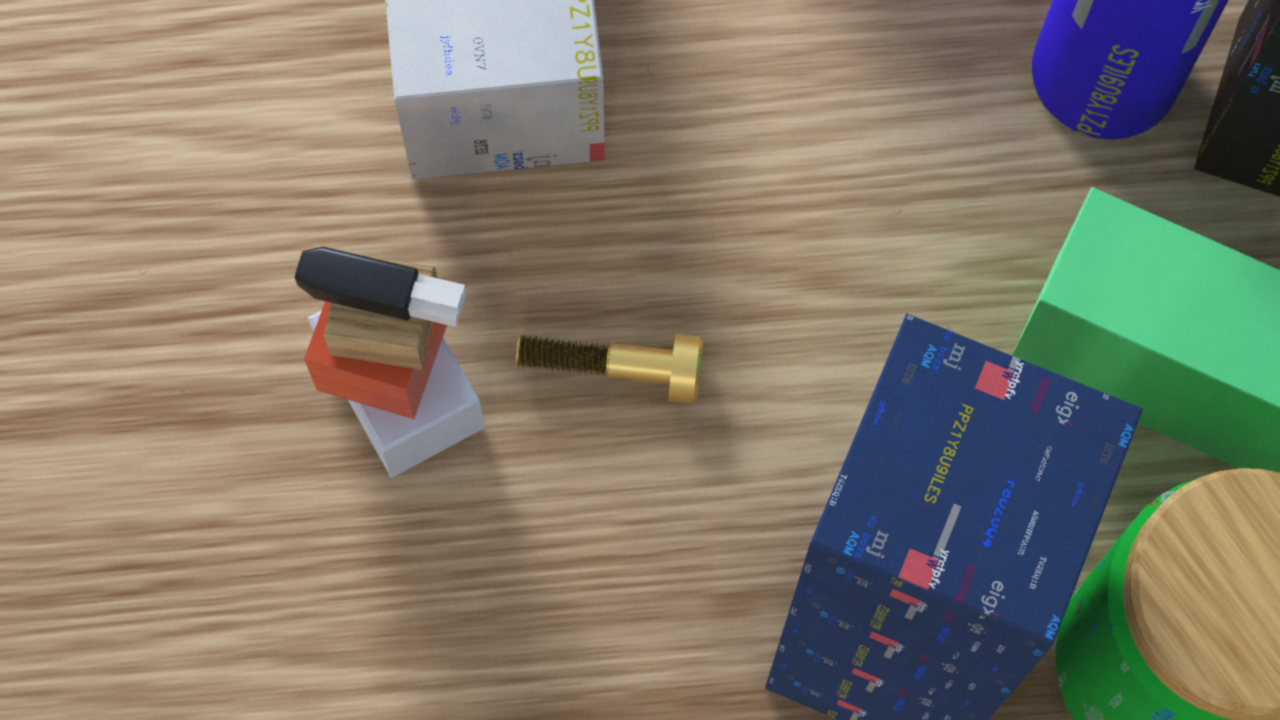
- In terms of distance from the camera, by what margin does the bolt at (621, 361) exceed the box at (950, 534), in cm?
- The gap is 21.1cm.
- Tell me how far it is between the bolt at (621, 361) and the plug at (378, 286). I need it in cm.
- It's about 11.2cm.
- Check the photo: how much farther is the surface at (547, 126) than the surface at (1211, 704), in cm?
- 13.8cm.
